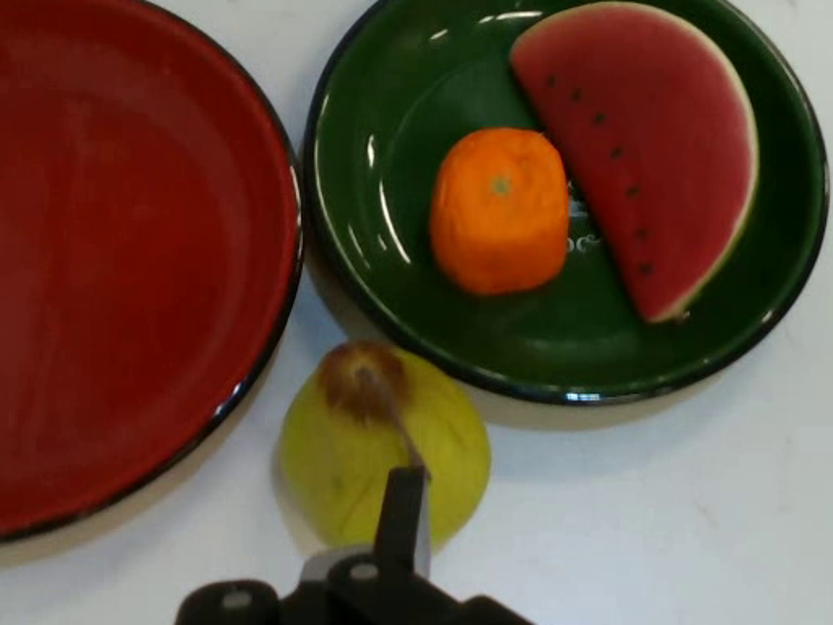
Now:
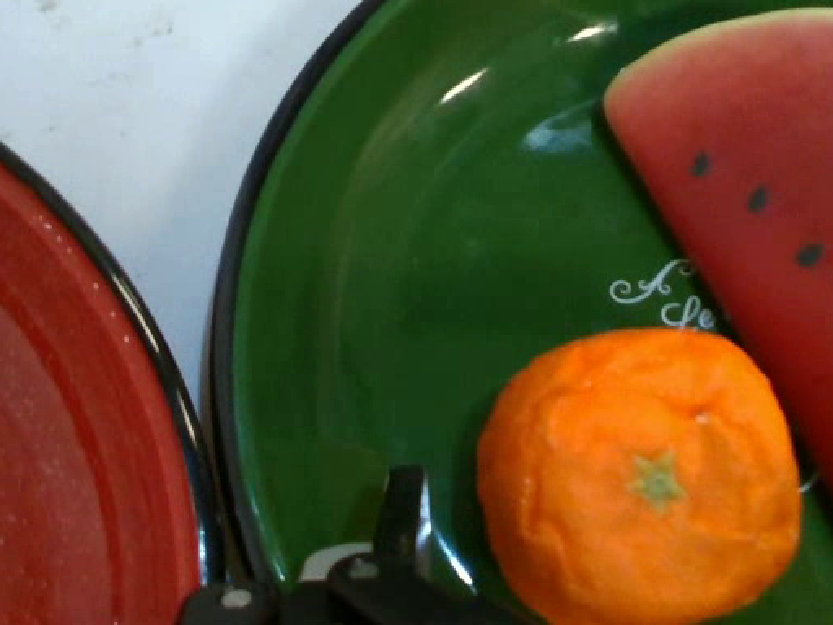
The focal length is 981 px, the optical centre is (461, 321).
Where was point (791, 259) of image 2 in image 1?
[589, 123]
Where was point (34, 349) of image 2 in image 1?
[222, 136]
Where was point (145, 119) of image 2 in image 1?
[276, 52]
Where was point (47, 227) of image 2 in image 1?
[236, 75]
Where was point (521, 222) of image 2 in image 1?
[462, 109]
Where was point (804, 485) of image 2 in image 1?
[596, 241]
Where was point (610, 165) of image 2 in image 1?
[511, 86]
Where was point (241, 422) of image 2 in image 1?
[316, 166]
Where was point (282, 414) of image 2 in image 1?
[335, 171]
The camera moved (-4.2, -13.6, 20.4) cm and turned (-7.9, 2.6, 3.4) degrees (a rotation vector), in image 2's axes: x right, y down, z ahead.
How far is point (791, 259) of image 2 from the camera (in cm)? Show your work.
Match in image 1: (589, 123)
Lens distortion: small
Without the rotation = (589, 123) rotated by (7.9, -2.6, -3.4) degrees = (532, -28)
Disparity in y = -28 - 259 = -287 px
Pixels from centre = -28 - 321 = -349 px
Depth = (focal length * move down - pixels from centre * move ahead) / disparity = (981 * (-13.6) - (-349) * 20.4) / (-287) = (-13341.6 - (-7119.6)) / (-287) = -6222 / (-287) = 21.7 cm
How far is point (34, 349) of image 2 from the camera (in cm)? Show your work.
Match in image 1: (222, 136)
Lens distortion: small
Without the rotation = (222, 136) rotated by (7.9, -2.6, -3.4) degrees = (149, 5)
Disparity in y = 5 - 349 = -344 px
Pixels from centre = 5 - 321 = -316 px
Depth = (focal length * move down - pixels from centre * move ahead) / disparity = (981 * (-13.6) - (-316) * 20.4) / (-344) = (-13341.6 - (-6446.4)) / (-344) = -6895.2 / (-344) = 20.0 cm
